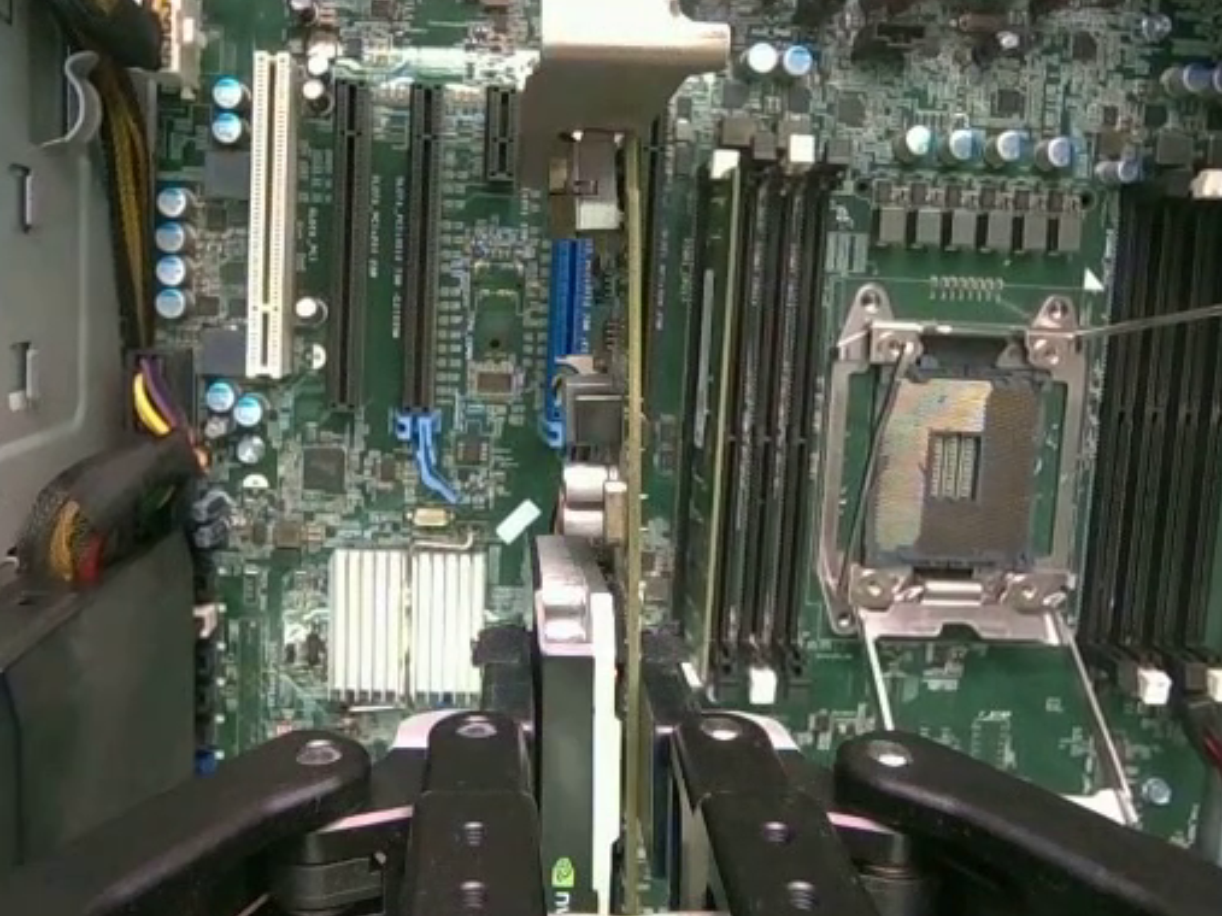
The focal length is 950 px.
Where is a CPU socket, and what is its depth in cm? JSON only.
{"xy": [953, 415], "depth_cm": 27.5}
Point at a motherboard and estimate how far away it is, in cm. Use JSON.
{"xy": [943, 172], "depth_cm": 27.0}
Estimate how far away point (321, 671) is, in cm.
27.5
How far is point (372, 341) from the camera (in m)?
0.267
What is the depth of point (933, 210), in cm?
26.5
